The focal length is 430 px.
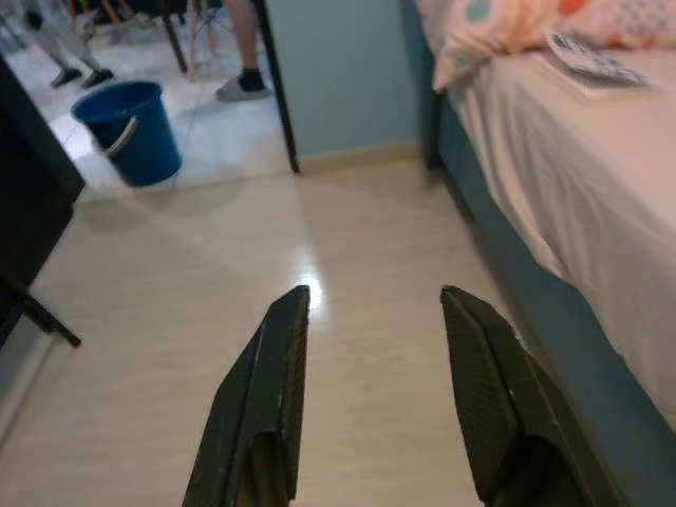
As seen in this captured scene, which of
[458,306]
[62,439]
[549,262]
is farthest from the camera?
[62,439]

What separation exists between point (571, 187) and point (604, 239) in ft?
0.332

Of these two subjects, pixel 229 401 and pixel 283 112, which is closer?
pixel 229 401

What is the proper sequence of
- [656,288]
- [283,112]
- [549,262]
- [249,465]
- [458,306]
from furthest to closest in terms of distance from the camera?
[283,112] → [549,262] → [656,288] → [458,306] → [249,465]

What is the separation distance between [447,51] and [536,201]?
0.356m

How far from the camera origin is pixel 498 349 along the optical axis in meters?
0.079

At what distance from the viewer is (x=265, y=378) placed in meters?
0.075

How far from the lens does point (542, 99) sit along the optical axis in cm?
70.4

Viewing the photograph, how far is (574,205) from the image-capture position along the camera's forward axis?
61.3cm

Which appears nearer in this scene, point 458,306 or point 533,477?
point 533,477

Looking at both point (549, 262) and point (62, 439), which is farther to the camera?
point (62, 439)

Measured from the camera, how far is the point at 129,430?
2.949ft

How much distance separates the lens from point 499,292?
1027 mm

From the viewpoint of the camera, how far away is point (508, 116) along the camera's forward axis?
0.782m

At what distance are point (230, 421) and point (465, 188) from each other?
1147 millimetres

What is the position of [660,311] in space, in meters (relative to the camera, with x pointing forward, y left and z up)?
(0.470, -0.353, -0.068)

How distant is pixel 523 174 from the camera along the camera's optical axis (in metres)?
0.744

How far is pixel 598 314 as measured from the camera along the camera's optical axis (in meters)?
0.576

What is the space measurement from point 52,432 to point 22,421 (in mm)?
84

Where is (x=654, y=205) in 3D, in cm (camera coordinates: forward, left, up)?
(48.4, -35.7, 5.0)

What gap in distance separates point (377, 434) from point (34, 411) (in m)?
0.762

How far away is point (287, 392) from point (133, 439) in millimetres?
980

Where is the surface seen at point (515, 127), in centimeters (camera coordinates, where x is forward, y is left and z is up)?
(76.1, -31.5, 21.7)
